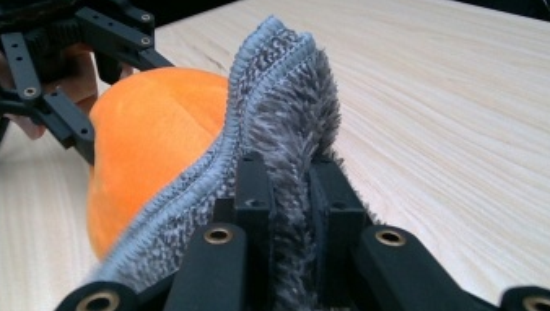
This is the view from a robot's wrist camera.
Tell me if pixel (x=368, y=118) is beyond 70 cm from the camera. True or false?
Answer:
False.
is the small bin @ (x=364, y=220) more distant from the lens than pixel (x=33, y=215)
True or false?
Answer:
The camera can't see the small bin from here.
Give me the range from the camera to pixel (x=362, y=59).
Answer:
40.9 cm.
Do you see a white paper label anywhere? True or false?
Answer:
False.
Now determine: the grey cloth @ (x=274, y=96) or pixel (x=440, y=197), which is farther from the camera?
Answer:
Pixel (x=440, y=197).
